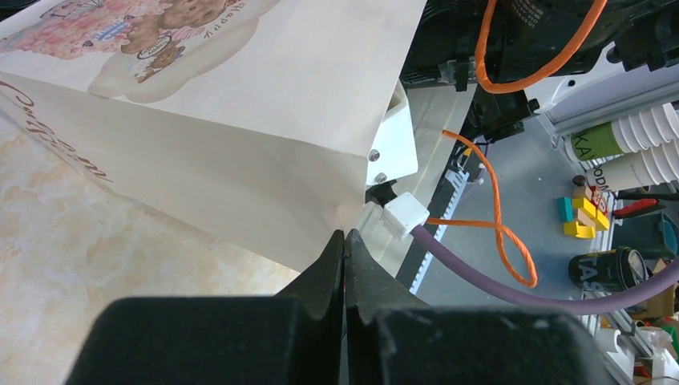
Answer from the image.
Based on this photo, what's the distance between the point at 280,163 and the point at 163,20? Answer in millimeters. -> 120 mm
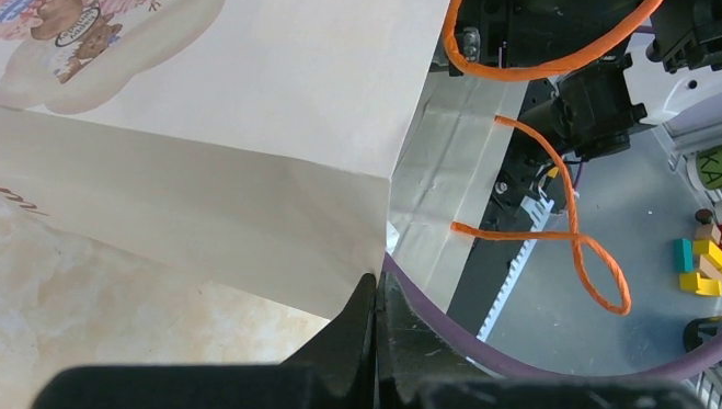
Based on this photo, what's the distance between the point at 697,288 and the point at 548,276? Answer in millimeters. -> 310 mm
